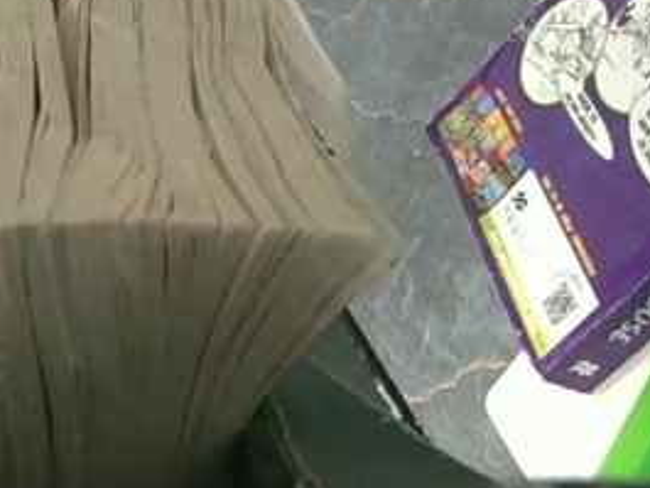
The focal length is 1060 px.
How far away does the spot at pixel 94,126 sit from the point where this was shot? 8.8 centimeters
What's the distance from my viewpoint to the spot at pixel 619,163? 36.1 centimeters
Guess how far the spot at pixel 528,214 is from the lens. 39.1 centimeters
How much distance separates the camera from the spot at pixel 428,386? 44.8 centimeters
